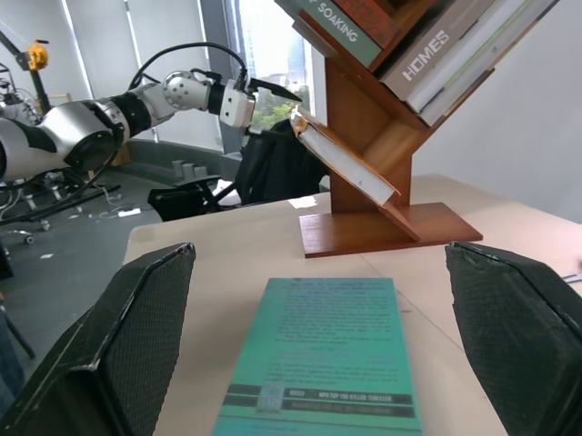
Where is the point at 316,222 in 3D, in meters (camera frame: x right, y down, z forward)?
(0.052, 0.009, 0.661)

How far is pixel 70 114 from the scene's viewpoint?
42.2 cm

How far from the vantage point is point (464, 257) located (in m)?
0.09

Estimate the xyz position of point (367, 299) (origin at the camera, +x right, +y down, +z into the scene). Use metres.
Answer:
(0.089, 0.091, 0.400)

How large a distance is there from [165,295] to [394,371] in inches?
10.88

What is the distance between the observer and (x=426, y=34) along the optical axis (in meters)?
0.45

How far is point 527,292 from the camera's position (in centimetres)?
6.8

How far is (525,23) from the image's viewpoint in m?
0.45

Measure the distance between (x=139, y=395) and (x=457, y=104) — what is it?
52.8 cm

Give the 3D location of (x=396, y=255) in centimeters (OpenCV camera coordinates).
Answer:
(16.2, 5.6, 53.5)

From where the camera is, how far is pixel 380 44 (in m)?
0.46

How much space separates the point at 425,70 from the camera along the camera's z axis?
0.47 meters

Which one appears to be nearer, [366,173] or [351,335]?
[351,335]

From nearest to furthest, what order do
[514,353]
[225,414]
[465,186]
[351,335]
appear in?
[514,353], [225,414], [351,335], [465,186]

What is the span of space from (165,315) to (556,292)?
0.257ft

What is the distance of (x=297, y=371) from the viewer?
0.31 meters

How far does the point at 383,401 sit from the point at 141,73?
1.857 feet

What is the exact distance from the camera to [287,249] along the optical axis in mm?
593

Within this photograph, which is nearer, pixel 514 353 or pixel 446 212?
pixel 514 353

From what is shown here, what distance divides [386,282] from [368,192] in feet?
0.39

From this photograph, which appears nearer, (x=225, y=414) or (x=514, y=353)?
(x=514, y=353)

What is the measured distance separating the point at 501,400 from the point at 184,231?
68.8cm

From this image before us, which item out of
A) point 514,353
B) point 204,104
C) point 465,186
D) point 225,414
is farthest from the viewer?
point 465,186
